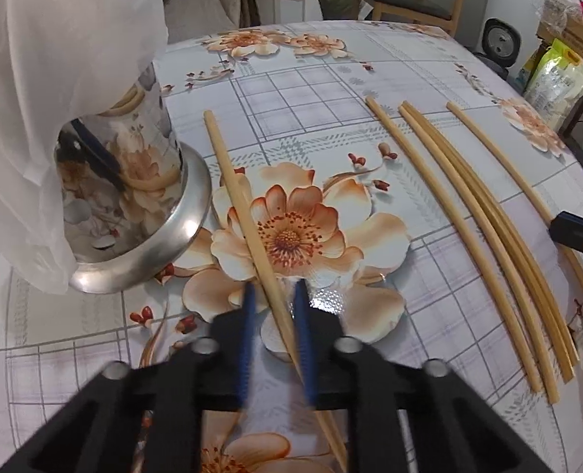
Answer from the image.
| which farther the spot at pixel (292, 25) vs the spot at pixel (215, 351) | spot at pixel (292, 25) |
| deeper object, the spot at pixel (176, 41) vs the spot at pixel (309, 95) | spot at pixel (176, 41) |
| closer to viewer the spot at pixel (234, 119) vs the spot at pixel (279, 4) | spot at pixel (234, 119) |
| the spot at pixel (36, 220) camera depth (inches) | 2.7 |
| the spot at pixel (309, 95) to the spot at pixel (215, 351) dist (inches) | 8.3 |
